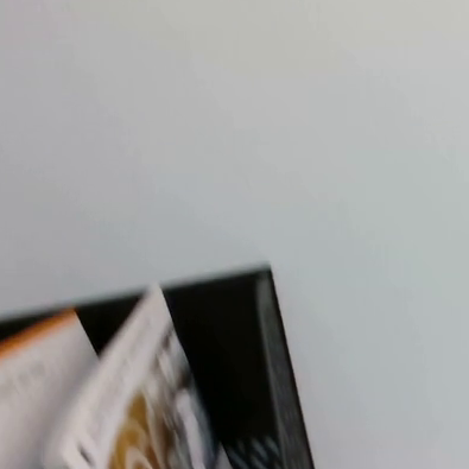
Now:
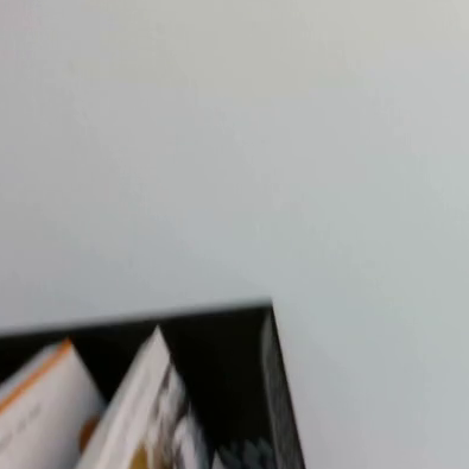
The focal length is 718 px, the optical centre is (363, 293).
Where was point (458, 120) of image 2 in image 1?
[439, 73]
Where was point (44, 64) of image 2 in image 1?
[55, 42]
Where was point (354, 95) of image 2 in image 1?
[339, 54]
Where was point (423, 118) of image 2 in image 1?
[405, 72]
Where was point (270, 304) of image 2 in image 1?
[268, 269]
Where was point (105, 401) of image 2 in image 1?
hidden
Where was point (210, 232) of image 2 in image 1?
[209, 195]
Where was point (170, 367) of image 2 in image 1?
[171, 331]
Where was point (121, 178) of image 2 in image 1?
[125, 146]
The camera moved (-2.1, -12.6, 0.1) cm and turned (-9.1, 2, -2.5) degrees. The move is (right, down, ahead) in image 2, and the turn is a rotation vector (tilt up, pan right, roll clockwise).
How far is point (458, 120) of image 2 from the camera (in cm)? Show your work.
In image 1: (439, 73)
Lens distortion: small
With the camera's turn undone = (439, 73) rotated by (9.1, -2, 2.5) degrees = (430, -55)
Parallax in y = -55 - 120 = -175 px
Pixels from centre = -55 - 293 = -348 px
Depth = (focal length × move down - pixels from centre × move ahead) / parallax = (718 × (-12.6) - (-348) × 0.1) / (-175) = (-9046.8 - (-34.8)) / (-175) = -9012 / (-175) = 51.5 cm
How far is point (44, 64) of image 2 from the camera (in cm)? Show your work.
In image 1: (55, 42)
Lens distortion: small
With the camera's turn undone = (55, 42) rotated by (9.1, -2, 2.5) degrees = (15, -116)
Parallax in y = -116 - 64 = -180 px
Pixels from centre = -116 - 293 = -409 px
Depth = (focal length × move down - pixels from centre × move ahead) / parallax = (718 × (-12.6) - (-409) × 0.1) / (-180) = (-9046.8 - (-40.9)) / (-180) = -9005.9 / (-180) = 50.0 cm
